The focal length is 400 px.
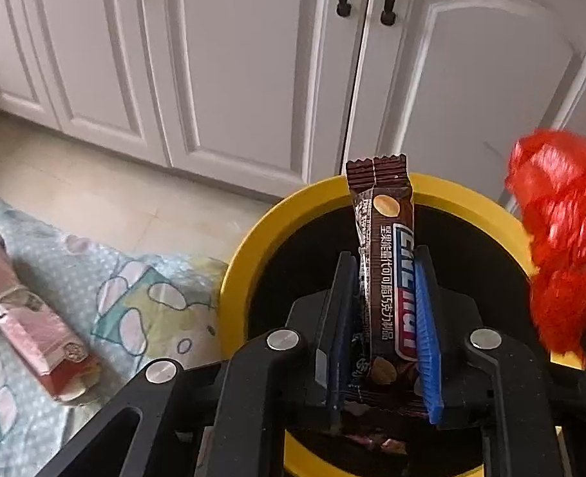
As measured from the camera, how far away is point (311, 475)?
205mm

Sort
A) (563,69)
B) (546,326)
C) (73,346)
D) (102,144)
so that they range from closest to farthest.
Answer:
(546,326)
(73,346)
(563,69)
(102,144)

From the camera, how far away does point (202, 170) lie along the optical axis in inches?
34.43

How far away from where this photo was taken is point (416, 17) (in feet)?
1.469

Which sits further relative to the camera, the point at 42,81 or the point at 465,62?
the point at 42,81

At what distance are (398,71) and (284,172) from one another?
13.05 inches

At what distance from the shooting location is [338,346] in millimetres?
83

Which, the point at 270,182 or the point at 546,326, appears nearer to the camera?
the point at 546,326

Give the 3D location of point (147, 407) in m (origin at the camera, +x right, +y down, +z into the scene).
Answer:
(-0.028, 0.032, 0.066)

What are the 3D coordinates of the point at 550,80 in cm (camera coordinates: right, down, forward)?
(35.9, -21.7, 44.0)

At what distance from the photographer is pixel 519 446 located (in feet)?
0.158

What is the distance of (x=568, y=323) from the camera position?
0.478 ft

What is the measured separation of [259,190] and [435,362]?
0.805 meters

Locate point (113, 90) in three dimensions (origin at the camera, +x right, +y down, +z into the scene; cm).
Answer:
(-40.7, -29.6, 76.4)

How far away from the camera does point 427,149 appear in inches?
24.53

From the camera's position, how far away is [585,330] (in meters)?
0.145

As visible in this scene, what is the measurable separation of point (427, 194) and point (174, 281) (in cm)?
22.2

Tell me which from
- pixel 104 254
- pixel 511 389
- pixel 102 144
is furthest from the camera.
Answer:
pixel 102 144

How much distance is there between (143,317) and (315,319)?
0.155 meters

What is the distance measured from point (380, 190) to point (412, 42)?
0.456 metres

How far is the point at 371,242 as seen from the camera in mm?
115

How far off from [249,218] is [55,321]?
0.763 metres

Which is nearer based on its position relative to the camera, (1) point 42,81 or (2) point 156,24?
(2) point 156,24
